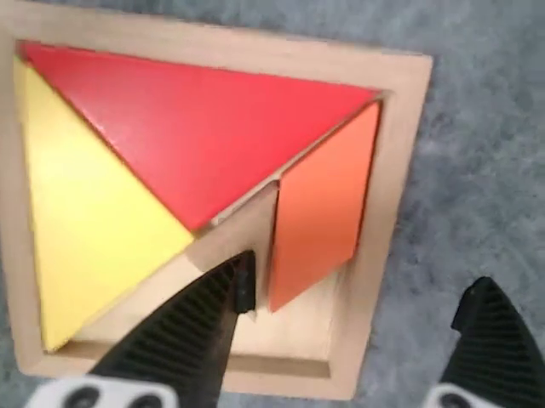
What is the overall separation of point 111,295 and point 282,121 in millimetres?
80

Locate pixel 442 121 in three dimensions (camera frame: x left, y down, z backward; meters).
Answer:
(-0.051, -0.026, -0.121)

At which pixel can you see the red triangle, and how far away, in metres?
(205, 137), 0.113 metres

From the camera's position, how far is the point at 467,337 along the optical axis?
0.302ft

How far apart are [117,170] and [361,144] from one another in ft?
0.24

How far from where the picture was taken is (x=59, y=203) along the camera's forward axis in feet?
0.39

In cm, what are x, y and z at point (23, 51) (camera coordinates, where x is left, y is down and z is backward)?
(7.0, -4.2, -10.4)

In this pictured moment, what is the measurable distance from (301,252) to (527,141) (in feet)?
0.27

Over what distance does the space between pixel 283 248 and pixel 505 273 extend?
0.08 metres

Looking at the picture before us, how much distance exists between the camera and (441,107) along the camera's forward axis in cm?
12.0

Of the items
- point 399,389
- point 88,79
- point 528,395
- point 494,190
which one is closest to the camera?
point 528,395

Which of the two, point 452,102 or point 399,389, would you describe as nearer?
point 452,102

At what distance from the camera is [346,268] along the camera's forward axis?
0.13 metres

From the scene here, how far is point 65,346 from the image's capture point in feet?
0.45

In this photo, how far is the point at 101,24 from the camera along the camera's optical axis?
103mm

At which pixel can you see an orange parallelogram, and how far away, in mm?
[319,208], 120 mm

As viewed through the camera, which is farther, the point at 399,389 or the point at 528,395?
the point at 399,389

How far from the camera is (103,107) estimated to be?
0.357ft

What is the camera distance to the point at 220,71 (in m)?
0.11

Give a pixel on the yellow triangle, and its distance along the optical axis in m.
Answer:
[86,213], 0.118 m
